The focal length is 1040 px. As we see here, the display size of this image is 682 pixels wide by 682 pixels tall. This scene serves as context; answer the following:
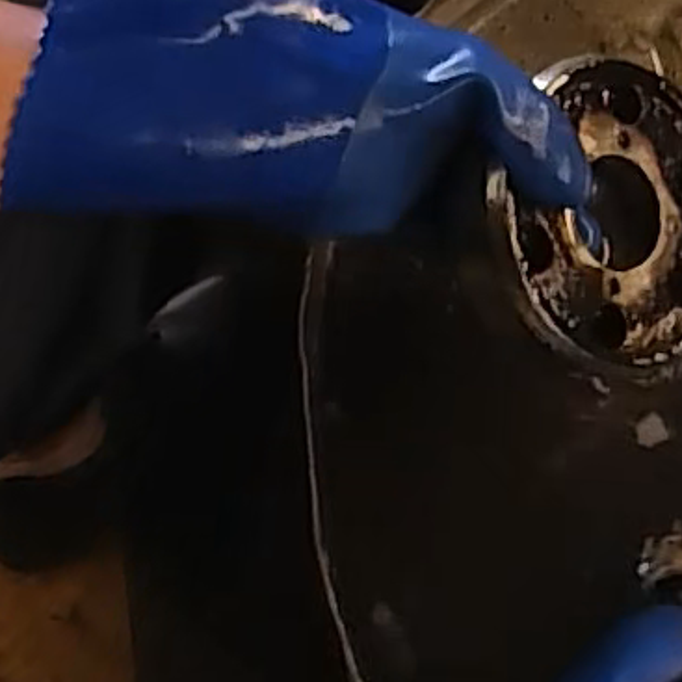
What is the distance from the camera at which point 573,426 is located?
53.1cm

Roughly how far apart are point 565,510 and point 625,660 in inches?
6.19

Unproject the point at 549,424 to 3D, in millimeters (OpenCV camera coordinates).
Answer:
(107, 40, 536)

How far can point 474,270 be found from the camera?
0.44 metres

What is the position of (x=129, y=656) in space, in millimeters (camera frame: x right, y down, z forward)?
(-150, 221, 833)

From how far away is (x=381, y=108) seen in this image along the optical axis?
0.36m

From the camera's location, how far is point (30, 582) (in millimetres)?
858

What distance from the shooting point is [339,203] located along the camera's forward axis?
1.269 ft

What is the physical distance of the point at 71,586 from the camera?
2.797ft

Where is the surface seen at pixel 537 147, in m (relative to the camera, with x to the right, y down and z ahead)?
(0.071, -0.070, 0.366)

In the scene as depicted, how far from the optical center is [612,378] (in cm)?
52.4

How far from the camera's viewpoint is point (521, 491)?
537 millimetres

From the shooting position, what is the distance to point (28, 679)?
2.758 ft
